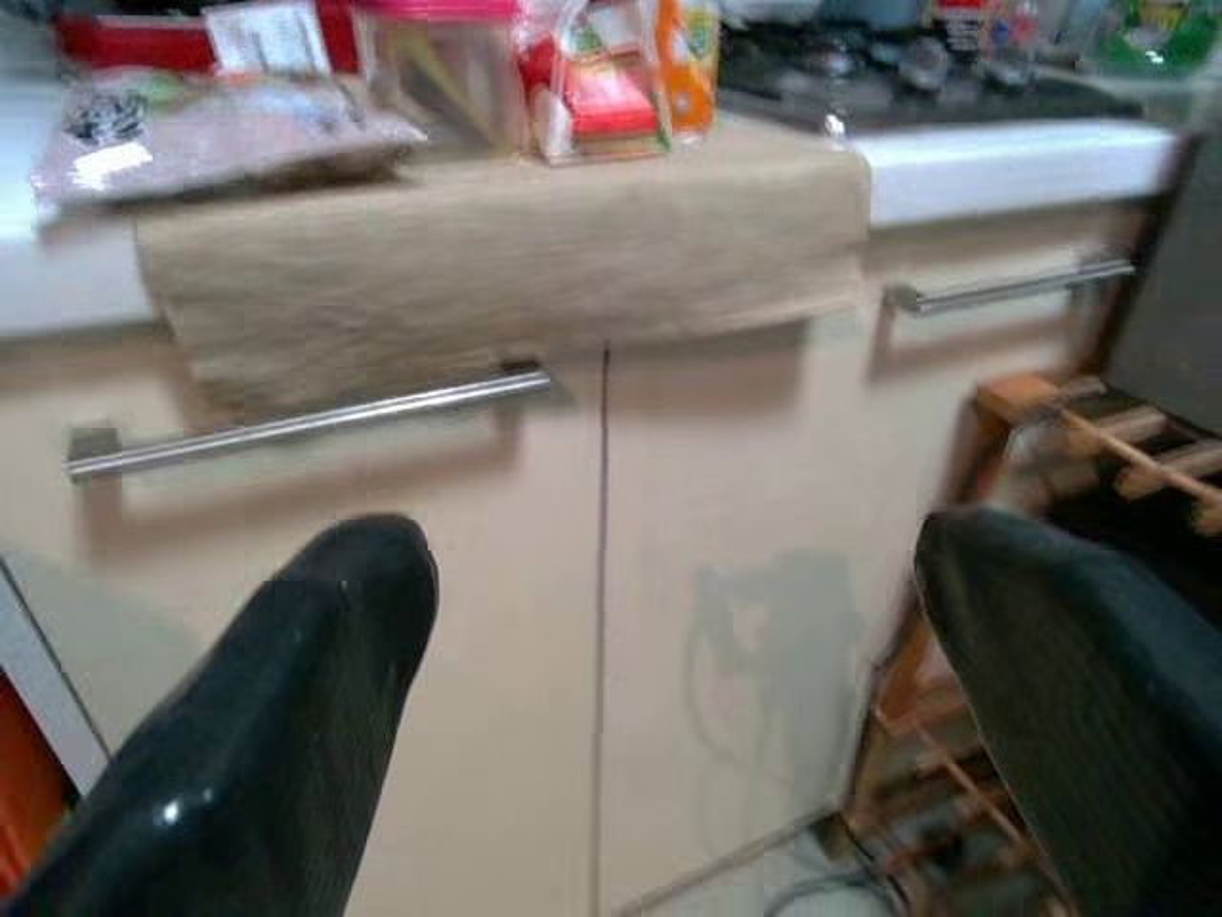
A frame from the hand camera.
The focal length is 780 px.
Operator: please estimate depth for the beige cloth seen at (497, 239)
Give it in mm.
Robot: About 300 millimeters.
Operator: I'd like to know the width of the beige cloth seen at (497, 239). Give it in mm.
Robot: I'd estimate 80 millimeters.
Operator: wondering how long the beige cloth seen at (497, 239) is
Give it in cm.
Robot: Roughly 30.3 centimeters at its longest.
